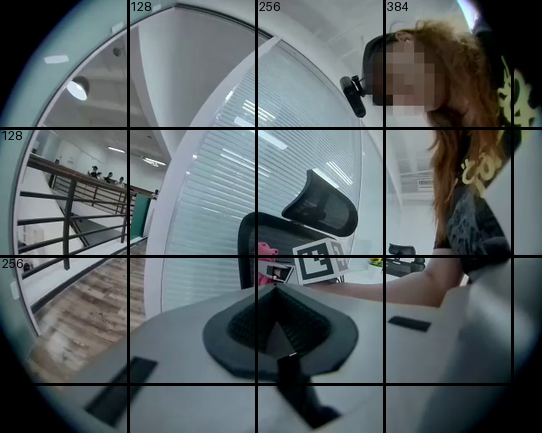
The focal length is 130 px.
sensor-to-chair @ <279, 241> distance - 0.414 m.
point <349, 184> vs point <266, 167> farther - Point <349, 184>.
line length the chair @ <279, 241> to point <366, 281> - 0.696 m.
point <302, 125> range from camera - 0.600 m.
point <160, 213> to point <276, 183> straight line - 0.418 m.
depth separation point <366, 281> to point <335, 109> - 0.158 m.
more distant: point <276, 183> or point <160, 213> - Point <276, 183>.
